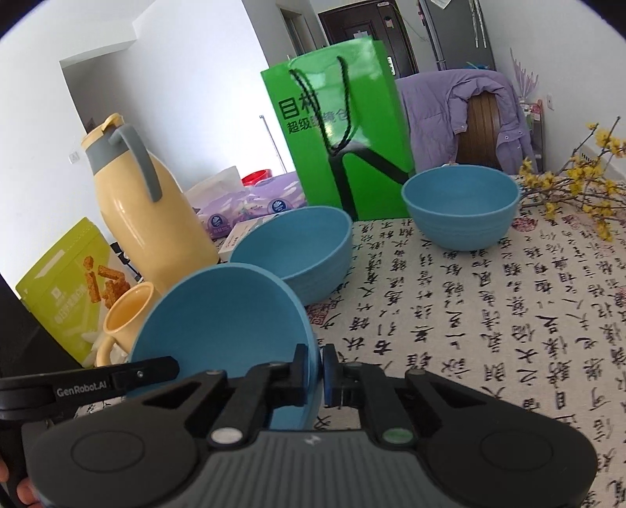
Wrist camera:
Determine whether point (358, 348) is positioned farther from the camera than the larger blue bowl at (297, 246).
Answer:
no
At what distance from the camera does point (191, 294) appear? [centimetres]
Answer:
18.3 cm
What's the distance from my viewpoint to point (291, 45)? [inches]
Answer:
94.0 in
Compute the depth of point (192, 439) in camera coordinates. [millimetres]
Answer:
52 mm
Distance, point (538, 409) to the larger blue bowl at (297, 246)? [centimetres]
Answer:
33.7 cm
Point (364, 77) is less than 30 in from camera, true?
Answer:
yes
